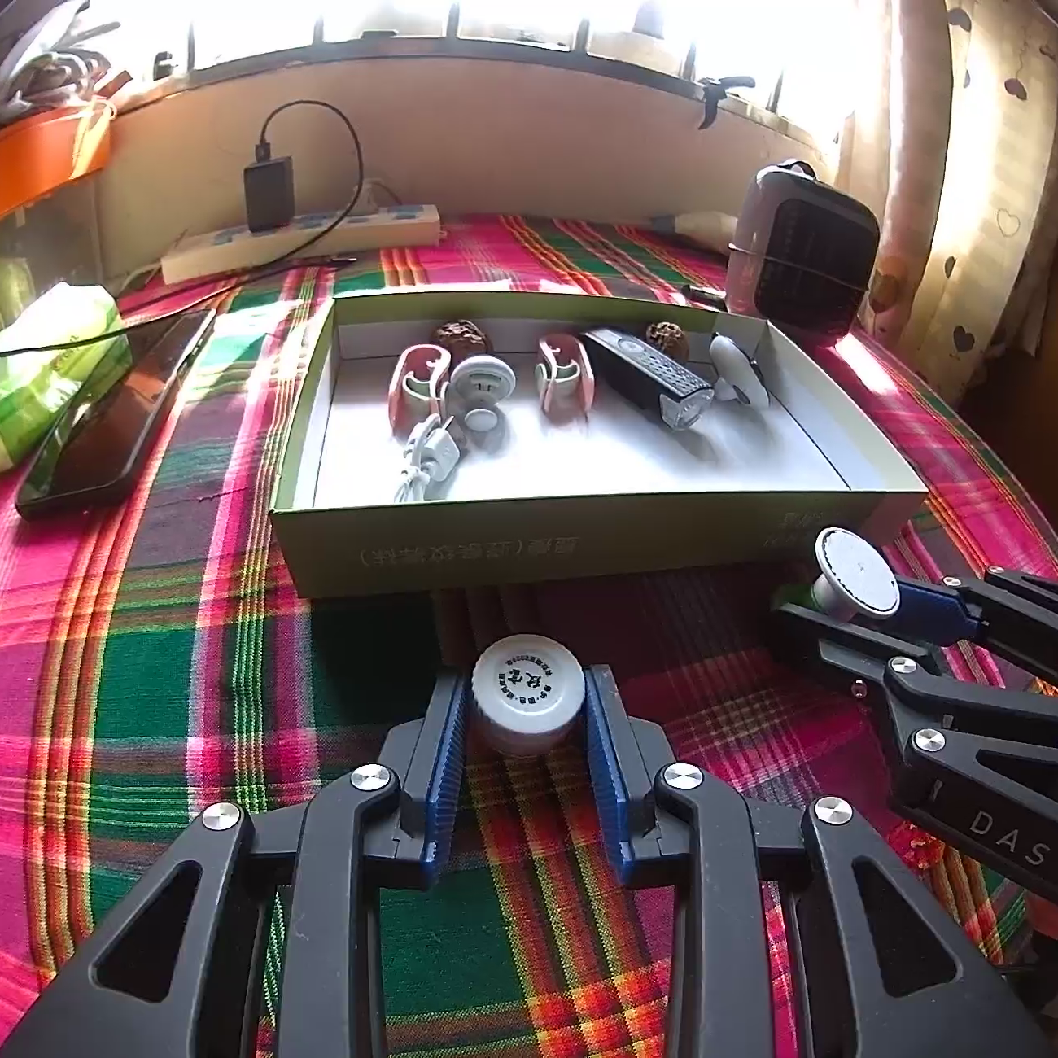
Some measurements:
<question>If the robot turns its camera a little to the left, does the phone move toward the middle of the view?
A) yes
B) no</question>
<answer>A) yes</answer>
<question>Pulled directly away from the camera, would the white round lid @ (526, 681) lead the way ahead of the phone?
A) yes
B) no</question>
<answer>B) no</answer>
<question>Of the white round lid or the phone, which one would someone be wrong to call the one on the right in this photo?
A) the white round lid
B) the phone</question>
<answer>B) the phone</answer>
<question>If you moved straight from the lens to each object at the same pace, which trip, to the phone or the white round lid, would be slower?
A) the phone
B) the white round lid</question>
<answer>A) the phone</answer>
<question>Sliding a ruler held flat across the picture from its top edge downward, which of the white round lid or the phone does the ruler reach first?
A) the white round lid
B) the phone</question>
<answer>B) the phone</answer>
